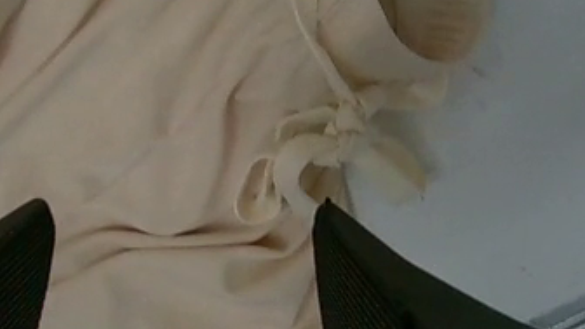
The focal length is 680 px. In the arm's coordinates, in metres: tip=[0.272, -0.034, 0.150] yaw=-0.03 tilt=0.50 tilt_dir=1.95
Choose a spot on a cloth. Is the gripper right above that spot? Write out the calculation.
Cloth: at (101, 6)
Where the gripper would land: (271, 32)
Error right in the picture ≈ -0.071 m
Error up in the picture ≈ 0.008 m
Picture right, in the arm's axes = (cos(yaw), sin(yaw)) = (cos(-0.03), sin(-0.03)) = (1.000, -0.030)
Picture up, in the arm's axes = (-sin(yaw), cos(yaw)) = (0.030, 1.000)
Move = error right × picture right + error up × picture up = -0.071 × (1.000, -0.030) + 0.008 × (0.030, 1.000) = (-0.071, 0.010) m
Goal = tip + move = (0.272, -0.034) + (-0.071, 0.010) = (0.201, -0.024) m
Distance to move = √((-0.071)² + 0.010²) = 0.072 m
Lined up (within 0.02 m)? 0.072 ≥ 0.02, so no
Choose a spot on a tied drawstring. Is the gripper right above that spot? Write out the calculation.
Tied drawstring: at (331, 136)
Where the gripper would land: (271, 32)
Error right in the picture ≈ 0.028 m
Error up in the picture ≈ -0.032 m
Picture right, in the arm's axes = (cos(yaw), sin(yaw)) = (cos(-0.03), sin(-0.03)) = (1.000, -0.030)
Picture up, in the arm's axes = (-sin(yaw), cos(yaw)) = (0.030, 1.000)
Move = error right × picture right + error up × picture up = 0.028 × (1.000, -0.030) + (-0.032) × (0.030, 1.000) = (0.027, -0.033) m
Goal = tip + move = (0.272, -0.034) + (0.027, -0.033) = (0.299, -0.067) m
Distance to move = √(0.027² + (-0.033)²) = 0.043 m
Lined up (within 0.02 m)? 0.043 ≥ 0.02, so no
